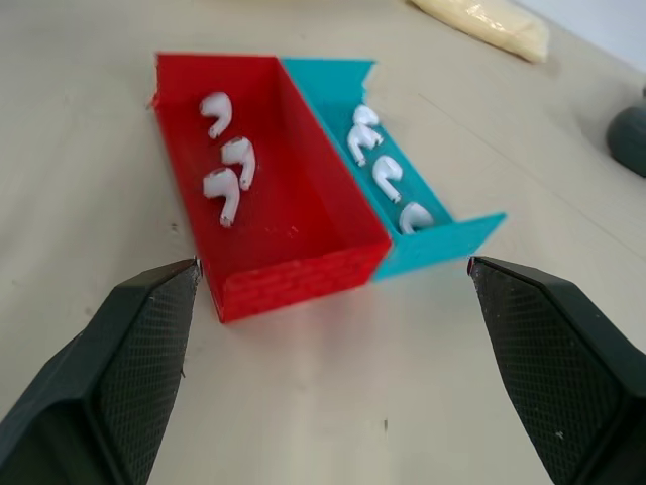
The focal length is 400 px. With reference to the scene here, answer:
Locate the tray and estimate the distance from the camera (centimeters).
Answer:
[294,279], 16.7 centimeters

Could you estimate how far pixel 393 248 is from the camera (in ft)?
0.598

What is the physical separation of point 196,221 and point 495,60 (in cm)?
42.1

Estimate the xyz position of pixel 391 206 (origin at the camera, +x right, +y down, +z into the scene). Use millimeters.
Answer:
(44, -21, 239)

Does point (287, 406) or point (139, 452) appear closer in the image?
point (139, 452)

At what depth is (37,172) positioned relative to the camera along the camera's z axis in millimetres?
202

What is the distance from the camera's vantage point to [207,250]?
195mm

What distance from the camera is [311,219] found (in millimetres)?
221

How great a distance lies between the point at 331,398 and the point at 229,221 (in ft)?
0.320

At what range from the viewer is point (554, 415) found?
6.9 centimetres

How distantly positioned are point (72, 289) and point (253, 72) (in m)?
0.163

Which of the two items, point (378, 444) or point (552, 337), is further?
point (378, 444)

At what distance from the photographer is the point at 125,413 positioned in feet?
0.205

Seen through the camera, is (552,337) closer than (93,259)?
Yes

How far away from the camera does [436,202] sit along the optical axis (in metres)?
0.252

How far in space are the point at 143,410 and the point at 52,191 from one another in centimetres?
17.4

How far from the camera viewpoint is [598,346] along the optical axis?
0.061 metres

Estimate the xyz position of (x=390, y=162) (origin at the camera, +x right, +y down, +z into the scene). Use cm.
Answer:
(4.6, -5.0, 24.9)
